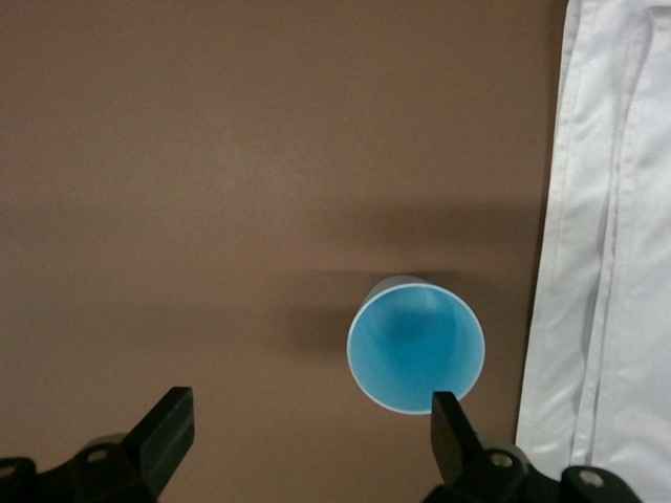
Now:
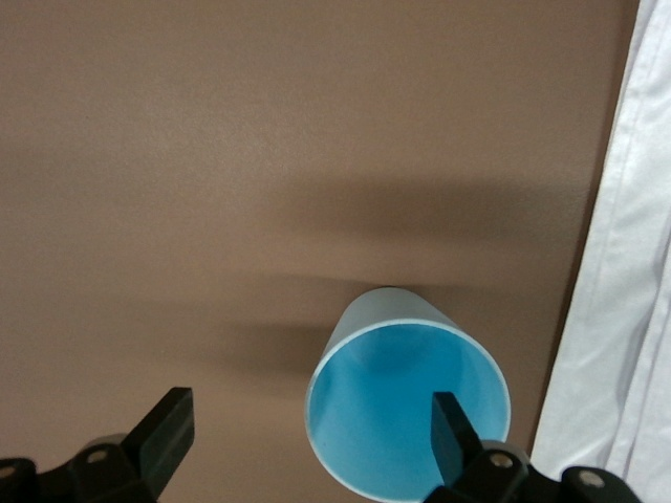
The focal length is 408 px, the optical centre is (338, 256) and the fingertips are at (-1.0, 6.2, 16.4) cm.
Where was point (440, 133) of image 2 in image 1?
[429, 160]
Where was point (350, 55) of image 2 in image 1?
[359, 110]
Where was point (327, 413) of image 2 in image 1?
[361, 360]
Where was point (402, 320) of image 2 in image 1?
[411, 284]
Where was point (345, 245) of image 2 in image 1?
[365, 246]
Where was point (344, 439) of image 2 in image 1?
[374, 378]
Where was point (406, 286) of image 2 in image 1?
[413, 273]
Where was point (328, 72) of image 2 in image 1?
[345, 123]
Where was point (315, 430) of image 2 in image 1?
[354, 367]
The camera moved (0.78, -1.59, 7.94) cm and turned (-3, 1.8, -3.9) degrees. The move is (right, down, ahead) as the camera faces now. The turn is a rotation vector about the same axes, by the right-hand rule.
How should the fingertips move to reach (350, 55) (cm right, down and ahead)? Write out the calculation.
Match in image 1: (359, 110)
Lens distortion: small
Corrected for the turn = (359, 110) rotated by (3, -1.8, 3.9) degrees = (357, 87)
Parallax in y = 87 - 55 = 32 px
Pixels from centre = 87 - 256 = -169 px
Depth = (focal length × move down - pixels from centre × move ahead) / parallax = (408 × (-1.59) - (-169) × 7.94) / 32 = (-648.72 - (-1341.86)) / 32 = 693.14 / 32 = 21.7 cm
Right of the camera = (x - centre x) × depth / focal length = (350 - 338) × 21.7 / 408 = 0.6 cm
Down from the camera = (y - centre y) × depth / focal length = (55 - 256) × 21.7 / 408 = -10.7 cm
Offset = (right, down, depth) - fingertips = (0.6, -10.7, 21.7) - (-1.0, 6.2, 16.4) = (1.6, -16.9, 5.3) cm
Would the fingertips close on that exact spot? no
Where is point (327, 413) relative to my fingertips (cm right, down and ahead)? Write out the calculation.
Match in image 1: (361, 360)
Lens distortion: small
Corrected for the turn = (361, 360) rotated by (3, -1.8, 3.9) degrees = (342, 338)
Parallax in y = 338 - 413 = -75 px
Pixels from centre = 338 - 256 = 82 px
Depth = (focal length × move down - pixels from centre × move ahead) / parallax = (408 × (-1.59) - 82 × 7.94) / (-75) = (-648.72 - 651.08) / (-75) = -1299.8 / (-75) = 17.3 cm
Right of the camera = (x - centre x) × depth / focal length = (327 - 338) × 17.3 / 408 = -0.5 cm
Down from the camera = (y - centre y) × depth / focal length = (413 - 256) × 17.3 / 408 = 6.7 cm
Offset = (right, down, depth) - fingertips = (-0.5, 6.7, 17.3) - (-1.0, 6.2, 16.4) = (0.5, 0.5, 0.9) cm
Would the fingertips close on that exact spot? maybe
